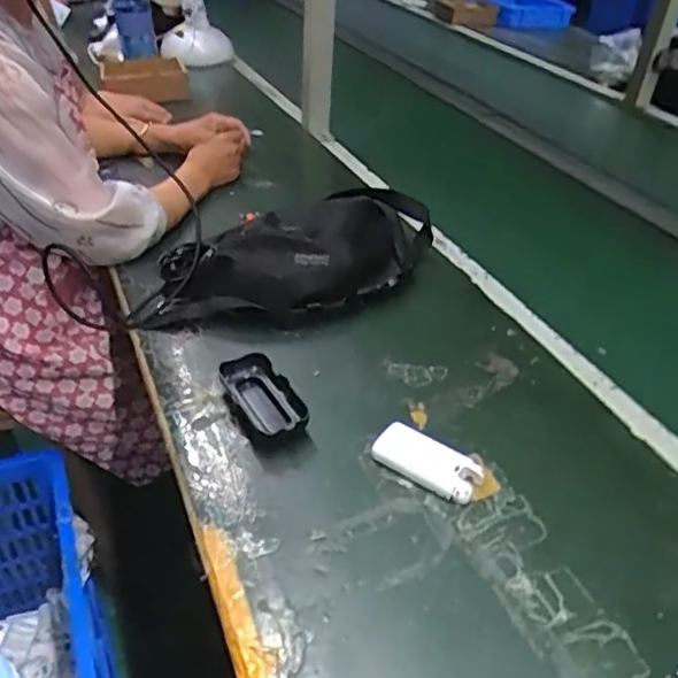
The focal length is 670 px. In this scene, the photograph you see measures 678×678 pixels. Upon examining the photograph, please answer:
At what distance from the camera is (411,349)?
2.350 feet

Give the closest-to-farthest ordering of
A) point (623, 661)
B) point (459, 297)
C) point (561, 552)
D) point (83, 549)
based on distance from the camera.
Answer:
point (623, 661)
point (561, 552)
point (459, 297)
point (83, 549)

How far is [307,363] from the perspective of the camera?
69.9 cm

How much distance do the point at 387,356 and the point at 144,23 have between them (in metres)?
0.88

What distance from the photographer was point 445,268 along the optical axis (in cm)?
83.4

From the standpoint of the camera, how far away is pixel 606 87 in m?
1.46

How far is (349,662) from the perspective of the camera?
0.46m

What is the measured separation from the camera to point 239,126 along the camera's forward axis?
3.316ft

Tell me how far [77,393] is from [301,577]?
0.52 metres

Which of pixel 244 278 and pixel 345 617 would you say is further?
pixel 244 278

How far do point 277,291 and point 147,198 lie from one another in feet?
0.69

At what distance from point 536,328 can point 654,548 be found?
0.952ft

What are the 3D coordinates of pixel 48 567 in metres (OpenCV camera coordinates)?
(-0.462, 0.363, 1.072)

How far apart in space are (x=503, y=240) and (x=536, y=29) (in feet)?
1.89

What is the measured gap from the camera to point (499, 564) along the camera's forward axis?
0.52 meters

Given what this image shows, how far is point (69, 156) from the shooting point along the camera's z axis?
73.0 centimetres

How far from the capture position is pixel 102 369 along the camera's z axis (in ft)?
2.90

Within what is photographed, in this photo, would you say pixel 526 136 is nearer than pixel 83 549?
No

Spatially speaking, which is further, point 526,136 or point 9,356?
point 526,136

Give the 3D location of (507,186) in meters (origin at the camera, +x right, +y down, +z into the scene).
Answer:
(0.326, -0.295, 1.302)

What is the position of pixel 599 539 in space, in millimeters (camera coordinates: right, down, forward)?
(209, 161, 539)

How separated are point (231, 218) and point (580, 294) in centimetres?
59.6

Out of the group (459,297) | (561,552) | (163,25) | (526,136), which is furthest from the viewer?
(163,25)
